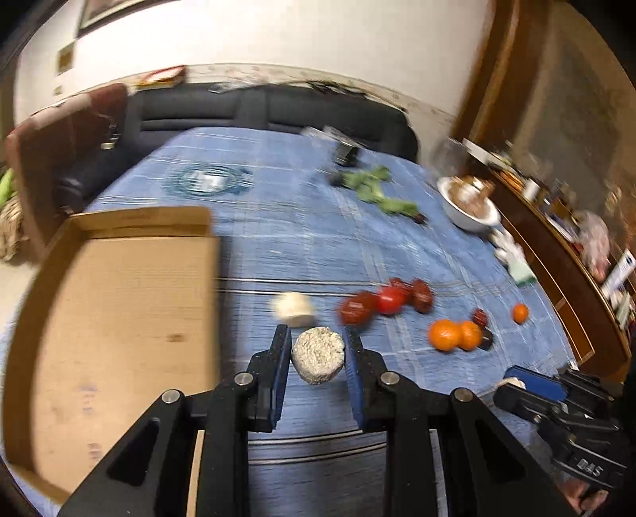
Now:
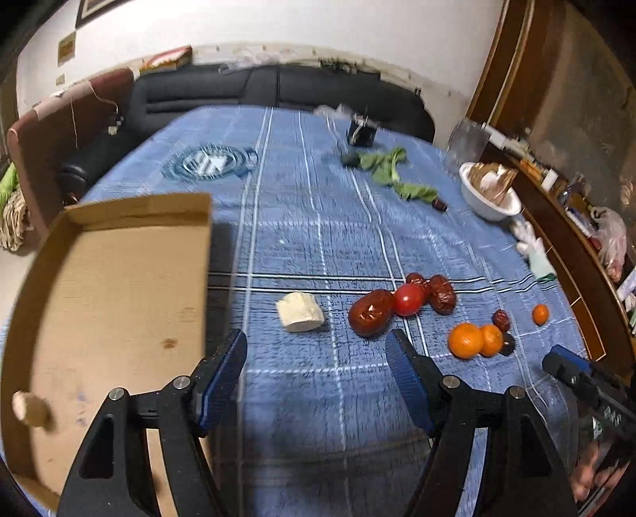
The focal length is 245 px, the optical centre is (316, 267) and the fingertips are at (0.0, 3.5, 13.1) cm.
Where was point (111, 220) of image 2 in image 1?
[116, 229]
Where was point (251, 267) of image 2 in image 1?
[247, 273]
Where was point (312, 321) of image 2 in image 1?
[304, 319]
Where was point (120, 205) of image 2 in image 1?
[127, 214]
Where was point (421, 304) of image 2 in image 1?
[402, 305]
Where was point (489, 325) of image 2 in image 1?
[468, 322]
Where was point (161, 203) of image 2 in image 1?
[166, 215]
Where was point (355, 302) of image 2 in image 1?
[342, 303]
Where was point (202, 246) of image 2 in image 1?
[203, 255]
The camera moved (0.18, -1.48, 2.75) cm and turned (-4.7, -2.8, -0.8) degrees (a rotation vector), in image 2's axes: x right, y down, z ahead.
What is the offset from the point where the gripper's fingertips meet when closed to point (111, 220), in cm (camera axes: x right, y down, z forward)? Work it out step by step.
In image 1: (116, 229)
Lens distortion: too large to triangulate
Estimated depth ≈ 20.1 cm
Right of the camera ≈ -23.4 cm
Down from the camera ≈ -5.4 cm
From the fingertips = (right, down, depth) − fingertips = (-23.4, -5.4, 20.1) − (0.0, 3.5, 13.1) = (-23.4, -8.9, 7.0) cm
Would the fingertips close on that exact spot? no
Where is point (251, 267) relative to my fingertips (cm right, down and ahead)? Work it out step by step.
In image 1: (247, 273)
Lens distortion: small
Corrected for the turn = (247, 273) rotated by (4.7, 2.8, 0.8) degrees = (260, 252)
Parallax in y = 252 − 267 = -15 px
Pixels from centre = 252 − 267 = -15 px
Depth = (focal length × move down − pixels from centre × move ahead) / parallax = (245 × (-1.48) − (-15) × 2.75) / (-15) = (-362.6 − (-41.25)) / (-15) = -321.35 / (-15) = 21.4 cm
Right of the camera ≈ -5.9 cm
Down from the camera ≈ 0.0 cm
From the fingertips = (right, down, depth) − fingertips = (-5.9, 0.0, 21.4) − (0.0, 3.5, 13.1) = (-5.9, -3.5, 8.3) cm
Would the fingertips close on that exact spot? no
